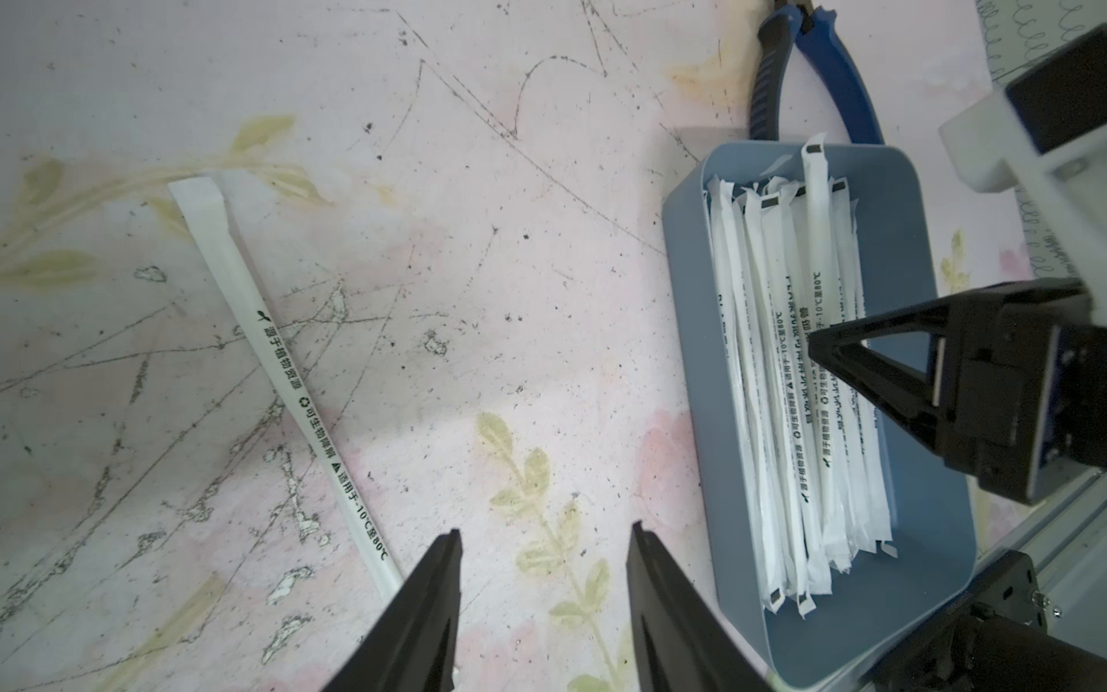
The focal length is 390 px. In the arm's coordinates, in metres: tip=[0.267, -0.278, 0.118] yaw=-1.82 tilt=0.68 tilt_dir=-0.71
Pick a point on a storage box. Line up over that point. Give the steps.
Storage box: at (889, 592)
Going straight down, the gripper lands at: (478, 475)
Error right in the picture ≈ 0.255 m
Error up in the picture ≈ -0.081 m
Picture right, in the arm's axes = (cos(yaw), sin(yaw)) = (cos(-1.82), sin(-1.82)) = (-0.247, -0.969)
Picture up, in the arm's axes = (-sin(yaw), cos(yaw)) = (0.969, -0.247)
Move = error right × picture right + error up × picture up = 0.255 × (-0.247, -0.969) + (-0.081) × (0.969, -0.247) = (-0.141, -0.227) m
Goal = tip + move = (0.267, -0.278) + (-0.141, -0.227) = (0.126, -0.505) m
Length of the move = √((-0.141)² + (-0.227)²) = 0.267 m
Already lined up (within 0.02 m)? 0.267 ≥ 0.02, so no
